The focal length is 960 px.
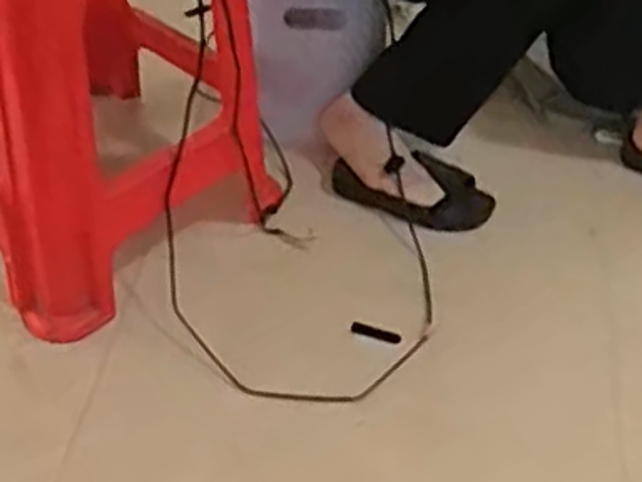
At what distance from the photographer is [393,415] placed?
3.474 feet

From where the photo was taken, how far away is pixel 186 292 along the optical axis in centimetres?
111.8

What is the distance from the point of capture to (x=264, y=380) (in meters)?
1.050

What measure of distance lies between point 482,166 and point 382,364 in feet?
1.222

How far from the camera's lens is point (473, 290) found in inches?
47.58

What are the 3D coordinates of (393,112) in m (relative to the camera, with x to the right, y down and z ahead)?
(0.099, -0.176, 1.345)

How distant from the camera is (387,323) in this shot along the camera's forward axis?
3.767 ft

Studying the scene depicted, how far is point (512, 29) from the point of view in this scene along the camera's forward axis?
129.3 cm

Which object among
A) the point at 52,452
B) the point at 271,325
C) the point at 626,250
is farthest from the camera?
the point at 626,250

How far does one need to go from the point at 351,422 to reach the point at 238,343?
15.5 cm

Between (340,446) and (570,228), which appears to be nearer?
(340,446)

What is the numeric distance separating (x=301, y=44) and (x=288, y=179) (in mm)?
186

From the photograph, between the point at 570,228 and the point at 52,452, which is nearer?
the point at 52,452

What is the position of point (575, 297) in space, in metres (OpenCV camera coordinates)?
(0.321, 0.072, 1.235)

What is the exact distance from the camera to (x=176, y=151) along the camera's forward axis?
1108 millimetres

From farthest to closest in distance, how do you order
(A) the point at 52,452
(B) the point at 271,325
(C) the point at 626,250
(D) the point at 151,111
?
(D) the point at 151,111, (C) the point at 626,250, (B) the point at 271,325, (A) the point at 52,452

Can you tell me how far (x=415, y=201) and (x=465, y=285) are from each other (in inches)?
5.32

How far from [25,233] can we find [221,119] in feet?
0.889

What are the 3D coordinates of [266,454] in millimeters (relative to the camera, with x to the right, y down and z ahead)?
(-57, 224, 998)

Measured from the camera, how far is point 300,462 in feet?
3.260

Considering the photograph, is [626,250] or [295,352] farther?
[626,250]

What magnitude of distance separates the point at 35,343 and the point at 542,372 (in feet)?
2.013

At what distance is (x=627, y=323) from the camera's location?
1221mm
